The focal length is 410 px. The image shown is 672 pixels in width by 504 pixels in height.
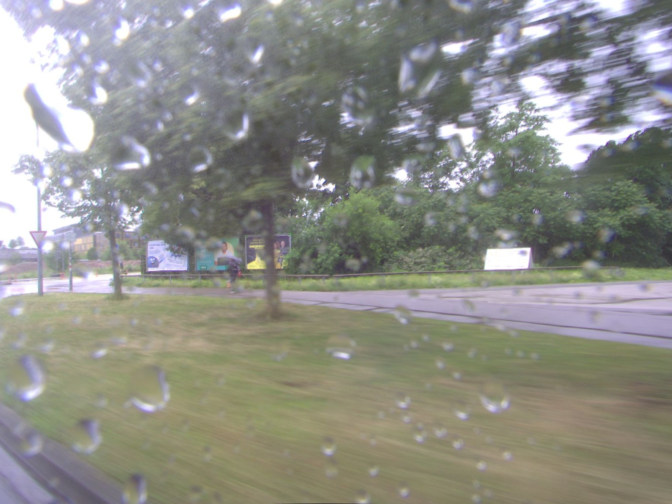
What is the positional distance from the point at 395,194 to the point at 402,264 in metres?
8.60

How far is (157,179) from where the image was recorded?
818 cm

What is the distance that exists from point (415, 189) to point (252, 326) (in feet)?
98.2

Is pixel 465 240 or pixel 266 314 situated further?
pixel 465 240

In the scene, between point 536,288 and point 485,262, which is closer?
point 536,288

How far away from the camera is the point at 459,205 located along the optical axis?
3484cm

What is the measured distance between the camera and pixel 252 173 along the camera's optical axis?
23.3 ft

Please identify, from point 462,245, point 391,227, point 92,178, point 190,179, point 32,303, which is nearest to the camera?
point 190,179

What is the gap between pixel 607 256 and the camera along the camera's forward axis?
3783cm

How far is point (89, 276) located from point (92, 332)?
161 ft

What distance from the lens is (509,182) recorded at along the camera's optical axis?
1546 inches

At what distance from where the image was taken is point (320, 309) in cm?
1254

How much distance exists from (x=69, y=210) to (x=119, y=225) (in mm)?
1998

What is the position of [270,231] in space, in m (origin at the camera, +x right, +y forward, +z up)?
(-1.75, 11.00, 0.53)

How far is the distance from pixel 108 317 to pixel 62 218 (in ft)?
24.8

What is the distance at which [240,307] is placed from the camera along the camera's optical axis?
1364cm

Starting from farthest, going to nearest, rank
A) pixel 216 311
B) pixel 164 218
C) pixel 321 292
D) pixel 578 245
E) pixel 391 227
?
pixel 578 245
pixel 391 227
pixel 321 292
pixel 216 311
pixel 164 218

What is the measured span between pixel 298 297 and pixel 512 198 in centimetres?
3053

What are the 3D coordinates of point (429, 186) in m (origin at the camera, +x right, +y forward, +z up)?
(8.85, 39.57, 5.95)

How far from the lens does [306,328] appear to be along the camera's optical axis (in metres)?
9.48

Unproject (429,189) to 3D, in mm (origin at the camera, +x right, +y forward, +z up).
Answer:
(8143, 36534, 5280)

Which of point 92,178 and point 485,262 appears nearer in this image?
point 92,178

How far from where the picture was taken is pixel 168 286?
25.0 metres
